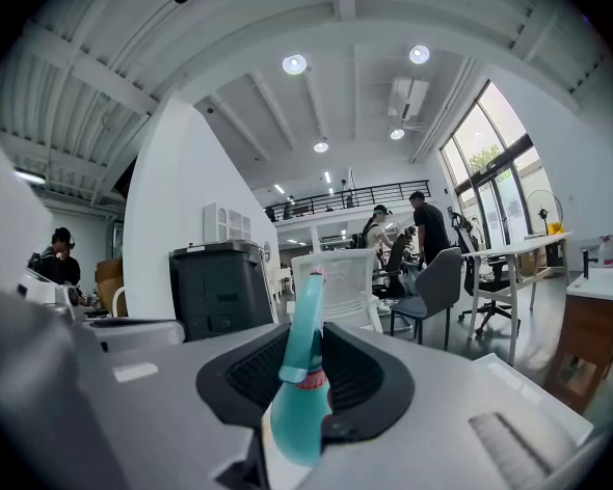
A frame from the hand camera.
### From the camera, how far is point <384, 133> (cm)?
468.7 centimetres

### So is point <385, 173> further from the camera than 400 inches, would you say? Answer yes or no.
No

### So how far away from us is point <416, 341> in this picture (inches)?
42.9 inches

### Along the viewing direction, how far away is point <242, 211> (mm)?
3134 millimetres

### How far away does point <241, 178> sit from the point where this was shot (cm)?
334.1 centimetres

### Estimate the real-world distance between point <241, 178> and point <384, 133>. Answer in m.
5.246 metres

